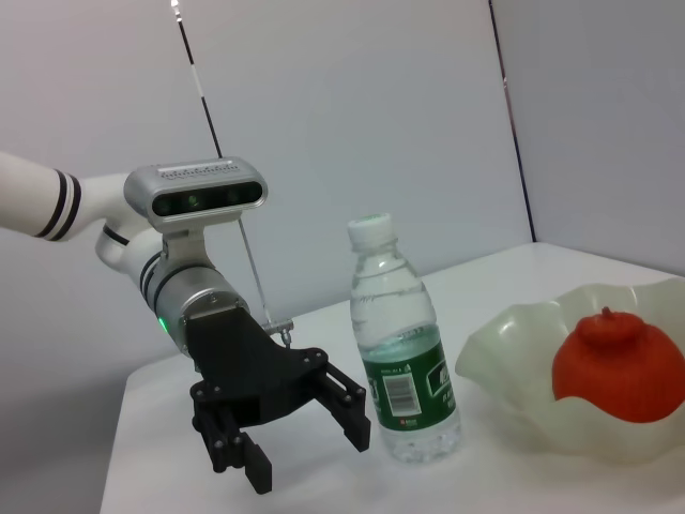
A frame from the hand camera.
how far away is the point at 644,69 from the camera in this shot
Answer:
65.6cm
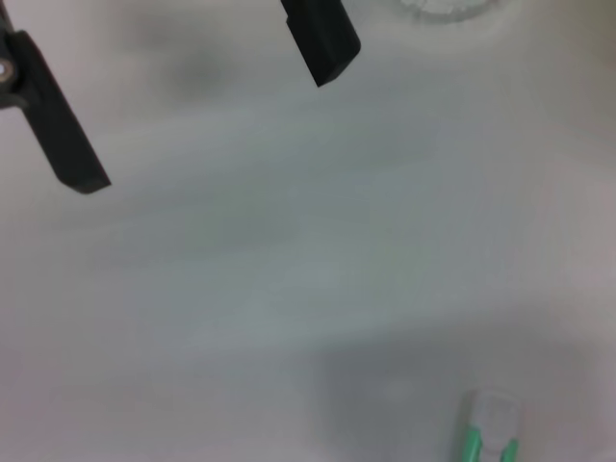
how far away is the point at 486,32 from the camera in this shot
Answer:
22.6cm
